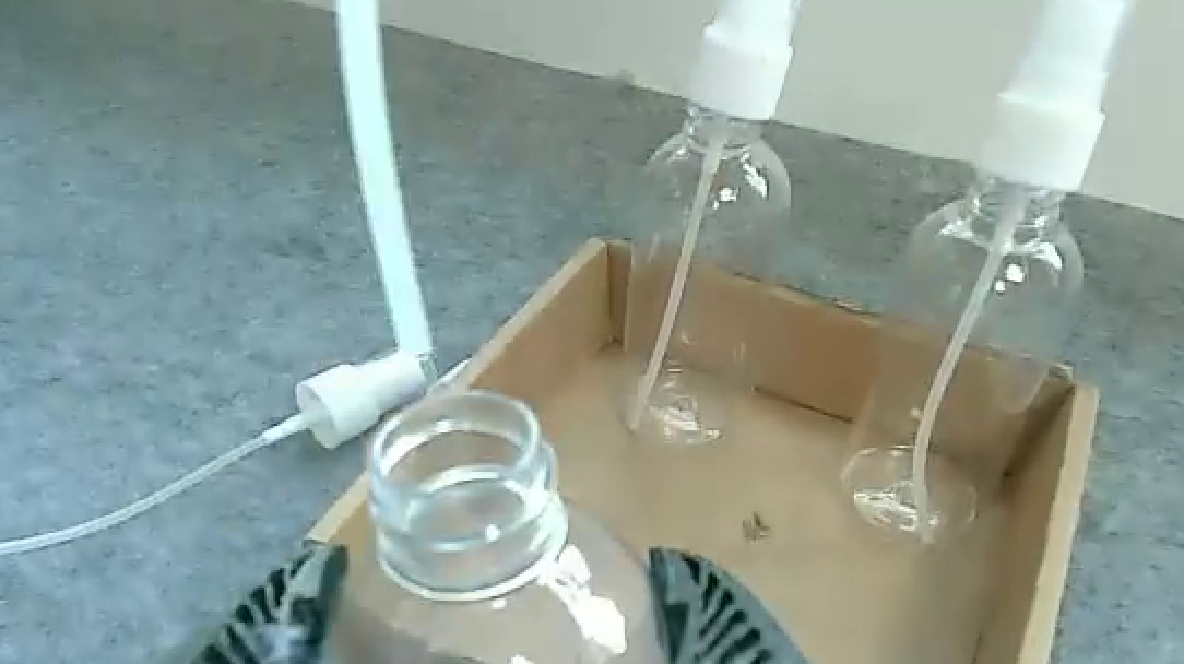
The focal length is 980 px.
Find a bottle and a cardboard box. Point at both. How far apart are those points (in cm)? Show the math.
Bottle: at (713, 202), depth ≈ 25.7 cm
Cardboard box: at (927, 641), depth ≈ 25.5 cm
Gap across the image ≈ 12.6 cm
Depth gap = 25.7 − 25.5 = 0.2 cm
Straight-line distance = √(gap across the image² + depth gap²) = √(12.6² + 0.2²) = 12.6 cm
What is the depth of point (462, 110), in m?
0.485
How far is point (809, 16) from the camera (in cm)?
44.3
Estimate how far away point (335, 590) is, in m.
0.110
